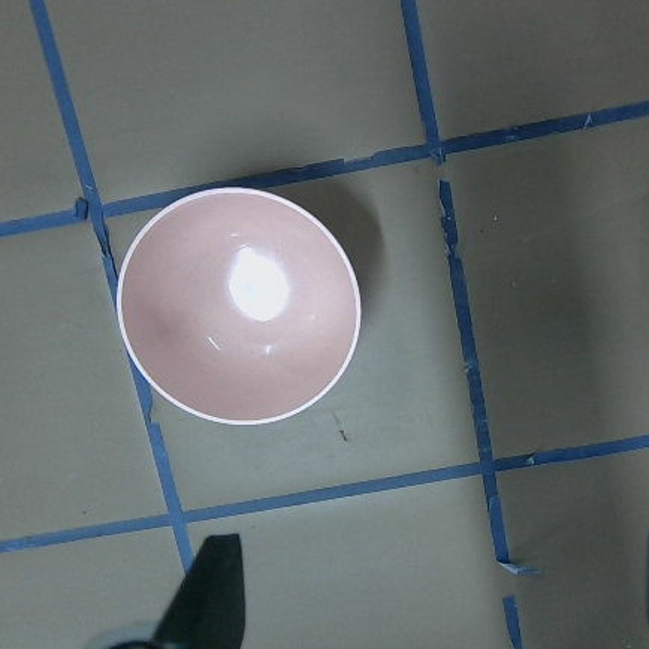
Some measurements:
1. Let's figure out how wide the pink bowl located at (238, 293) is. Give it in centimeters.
My estimate is 14.7 cm.
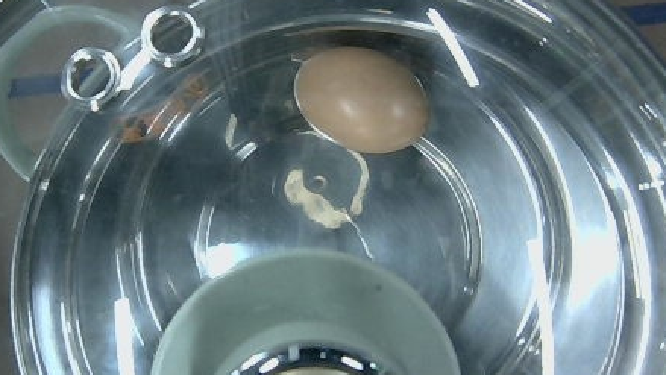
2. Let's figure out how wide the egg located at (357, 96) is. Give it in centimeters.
My estimate is 5.6 cm.
